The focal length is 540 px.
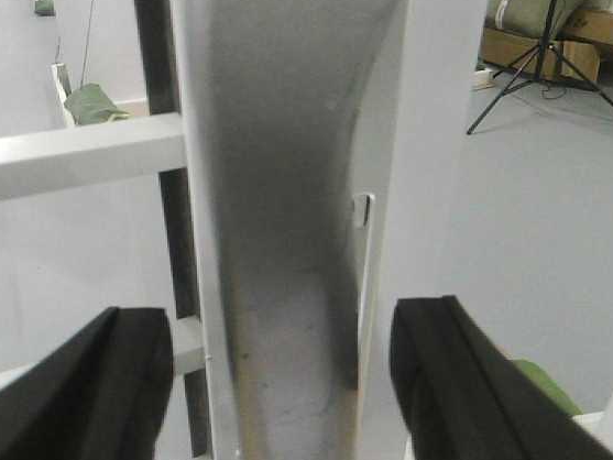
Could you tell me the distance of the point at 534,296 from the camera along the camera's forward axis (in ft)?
5.08

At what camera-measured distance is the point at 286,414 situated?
134 millimetres

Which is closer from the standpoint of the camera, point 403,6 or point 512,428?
point 512,428

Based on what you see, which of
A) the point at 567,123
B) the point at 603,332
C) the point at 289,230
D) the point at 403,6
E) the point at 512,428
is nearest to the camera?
the point at 512,428

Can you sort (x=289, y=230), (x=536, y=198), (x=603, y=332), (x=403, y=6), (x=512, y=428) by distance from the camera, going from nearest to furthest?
(x=512, y=428), (x=289, y=230), (x=403, y=6), (x=603, y=332), (x=536, y=198)

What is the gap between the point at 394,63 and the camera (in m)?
0.16

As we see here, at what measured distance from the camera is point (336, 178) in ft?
0.36

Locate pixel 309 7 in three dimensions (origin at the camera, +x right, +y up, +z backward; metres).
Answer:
(0.001, 0.039, -0.093)

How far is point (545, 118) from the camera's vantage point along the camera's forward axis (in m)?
2.59

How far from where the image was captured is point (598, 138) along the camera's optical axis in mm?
2402

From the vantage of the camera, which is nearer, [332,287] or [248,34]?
[248,34]

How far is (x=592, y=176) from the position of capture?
6.952ft

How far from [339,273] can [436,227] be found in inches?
3.27

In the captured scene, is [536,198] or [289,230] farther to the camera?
[536,198]

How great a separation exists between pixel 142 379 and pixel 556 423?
0.06 m

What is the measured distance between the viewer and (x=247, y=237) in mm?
111

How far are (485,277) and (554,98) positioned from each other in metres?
1.62

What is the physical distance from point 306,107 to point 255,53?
0.044ft

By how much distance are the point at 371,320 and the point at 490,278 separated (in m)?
1.50

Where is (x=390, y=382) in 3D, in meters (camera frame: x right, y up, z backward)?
(0.035, -0.063, -0.233)

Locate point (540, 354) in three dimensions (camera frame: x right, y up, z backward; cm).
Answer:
(56.5, -30.0, -137.7)

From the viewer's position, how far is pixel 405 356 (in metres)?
0.10

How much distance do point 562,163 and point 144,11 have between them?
2.30 metres
